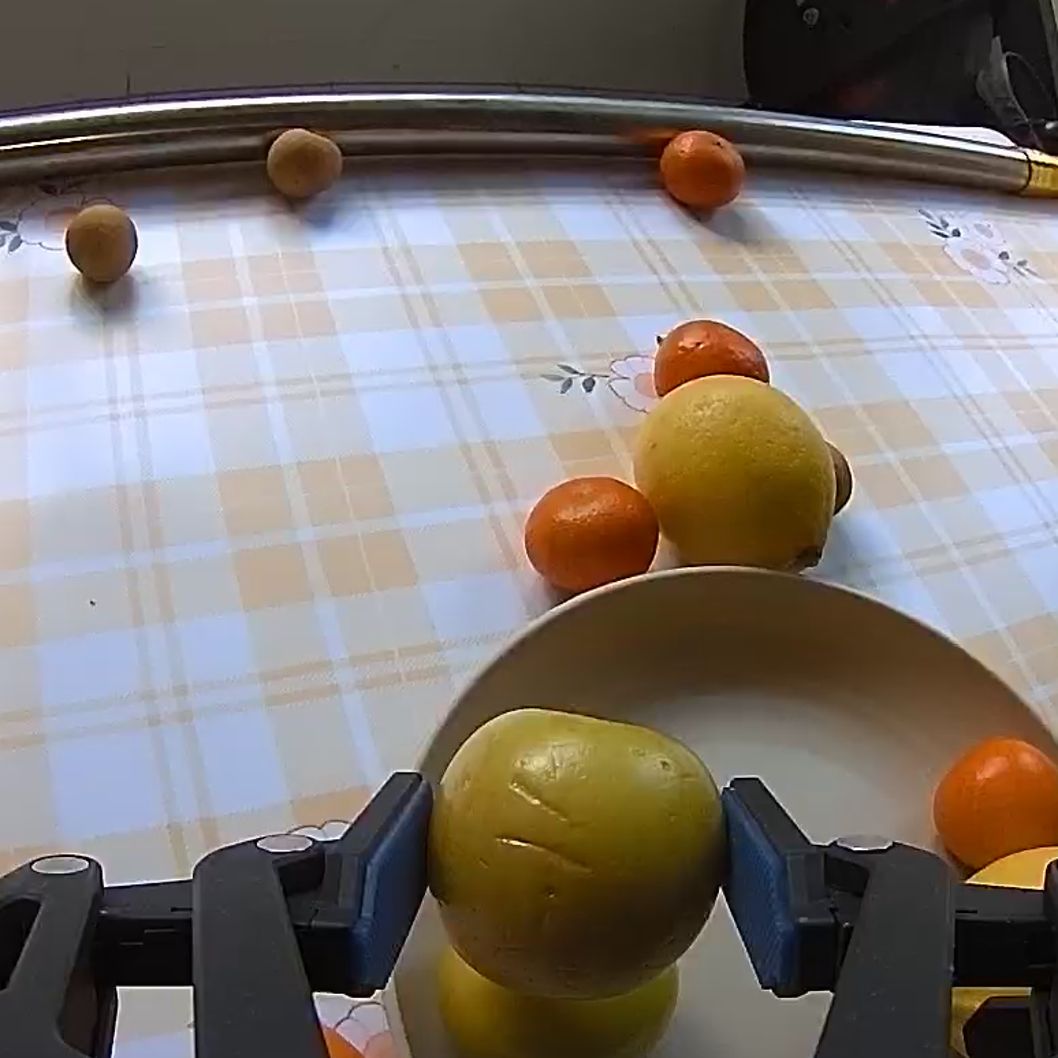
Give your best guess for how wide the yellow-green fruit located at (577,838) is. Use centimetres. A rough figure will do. It's about 4 centimetres across.
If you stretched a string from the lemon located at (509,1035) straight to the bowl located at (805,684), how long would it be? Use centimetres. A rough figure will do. I get 14 centimetres.
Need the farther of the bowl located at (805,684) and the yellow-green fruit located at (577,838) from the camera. Farther: the bowl
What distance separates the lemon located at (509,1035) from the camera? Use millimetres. Around 170 millimetres.
